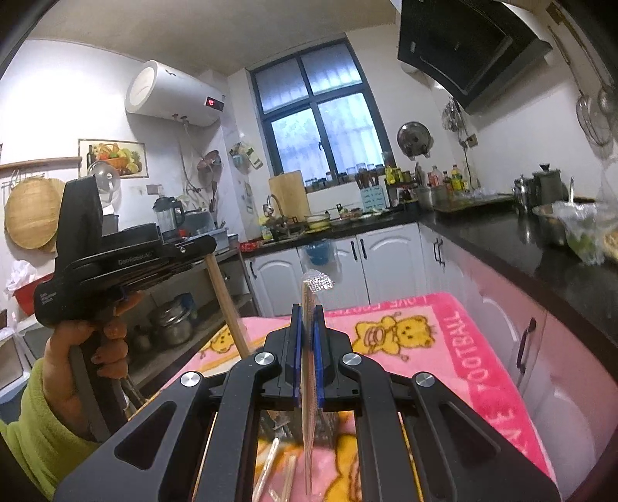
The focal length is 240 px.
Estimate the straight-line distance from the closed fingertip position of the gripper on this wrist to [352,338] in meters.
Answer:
0.509

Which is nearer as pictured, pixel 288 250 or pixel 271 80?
pixel 288 250

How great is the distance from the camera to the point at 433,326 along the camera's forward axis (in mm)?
516

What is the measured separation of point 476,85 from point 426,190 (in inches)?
29.94

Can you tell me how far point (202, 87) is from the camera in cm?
141.6

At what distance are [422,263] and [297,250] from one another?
848 mm

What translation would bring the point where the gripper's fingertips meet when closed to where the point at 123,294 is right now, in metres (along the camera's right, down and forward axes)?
(-0.143, -0.005, 0.011)

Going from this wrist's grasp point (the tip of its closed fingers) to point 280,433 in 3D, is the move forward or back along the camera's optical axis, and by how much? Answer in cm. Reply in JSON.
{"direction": "forward", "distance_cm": 17.2}

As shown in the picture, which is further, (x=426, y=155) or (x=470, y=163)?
(x=426, y=155)

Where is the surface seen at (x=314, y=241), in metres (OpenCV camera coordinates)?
(0.051, -0.081, 1.583)

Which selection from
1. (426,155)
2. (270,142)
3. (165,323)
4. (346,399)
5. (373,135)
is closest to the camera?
(346,399)

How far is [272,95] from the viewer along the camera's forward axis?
6.957ft

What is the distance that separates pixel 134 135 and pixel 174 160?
430 millimetres

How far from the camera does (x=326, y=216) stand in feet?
6.352

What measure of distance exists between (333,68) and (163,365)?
9.180 feet

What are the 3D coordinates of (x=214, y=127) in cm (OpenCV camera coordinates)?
(-86.2, -118.1, 186.9)

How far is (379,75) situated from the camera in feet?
5.448

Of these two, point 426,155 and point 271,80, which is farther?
point 271,80

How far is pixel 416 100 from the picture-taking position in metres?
1.604

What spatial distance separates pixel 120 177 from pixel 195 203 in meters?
0.747

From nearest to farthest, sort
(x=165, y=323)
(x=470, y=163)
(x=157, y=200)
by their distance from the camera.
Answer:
1. (x=165, y=323)
2. (x=157, y=200)
3. (x=470, y=163)

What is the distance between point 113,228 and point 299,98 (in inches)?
82.09

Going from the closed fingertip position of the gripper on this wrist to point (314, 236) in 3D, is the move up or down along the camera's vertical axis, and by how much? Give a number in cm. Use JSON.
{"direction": "up", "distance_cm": 15.1}

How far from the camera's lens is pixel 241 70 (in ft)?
6.493

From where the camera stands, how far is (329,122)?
79.67 inches

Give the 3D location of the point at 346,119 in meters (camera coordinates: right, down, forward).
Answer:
(0.377, -1.276, 1.970)

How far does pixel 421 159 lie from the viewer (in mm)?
1724
